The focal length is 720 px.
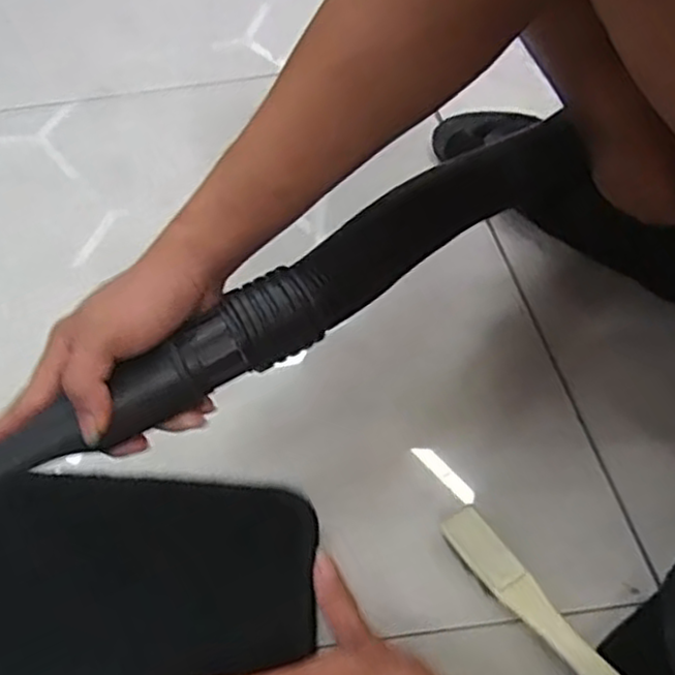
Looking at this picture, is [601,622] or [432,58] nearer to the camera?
[432,58]

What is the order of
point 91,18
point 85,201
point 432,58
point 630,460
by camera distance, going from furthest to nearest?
point 91,18 → point 85,201 → point 630,460 → point 432,58

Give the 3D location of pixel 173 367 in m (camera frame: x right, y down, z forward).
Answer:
(-0.096, 0.018, 0.412)

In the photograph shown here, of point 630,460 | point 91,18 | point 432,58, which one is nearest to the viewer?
point 432,58

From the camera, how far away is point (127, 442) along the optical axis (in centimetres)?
41.3

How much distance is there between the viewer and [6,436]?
15.69 inches

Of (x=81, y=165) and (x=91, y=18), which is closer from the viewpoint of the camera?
(x=81, y=165)

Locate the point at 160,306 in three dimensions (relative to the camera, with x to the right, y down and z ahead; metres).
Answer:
(-0.098, -0.017, 0.391)

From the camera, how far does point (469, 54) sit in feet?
1.286

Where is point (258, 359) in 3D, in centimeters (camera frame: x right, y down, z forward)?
(-4.7, 1.3, 42.6)

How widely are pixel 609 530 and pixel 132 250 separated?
453mm

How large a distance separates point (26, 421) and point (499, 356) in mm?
377

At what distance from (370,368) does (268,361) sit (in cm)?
17.2

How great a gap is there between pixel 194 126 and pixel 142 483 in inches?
16.11

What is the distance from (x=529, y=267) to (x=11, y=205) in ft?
1.599

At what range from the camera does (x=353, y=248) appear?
0.454 m

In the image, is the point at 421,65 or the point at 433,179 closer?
the point at 421,65

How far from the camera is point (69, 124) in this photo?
74.0cm

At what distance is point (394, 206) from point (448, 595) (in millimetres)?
260

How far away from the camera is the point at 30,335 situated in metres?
0.593

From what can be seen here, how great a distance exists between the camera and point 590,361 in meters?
0.621

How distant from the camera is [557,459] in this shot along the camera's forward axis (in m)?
0.561

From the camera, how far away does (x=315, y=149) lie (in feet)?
1.304
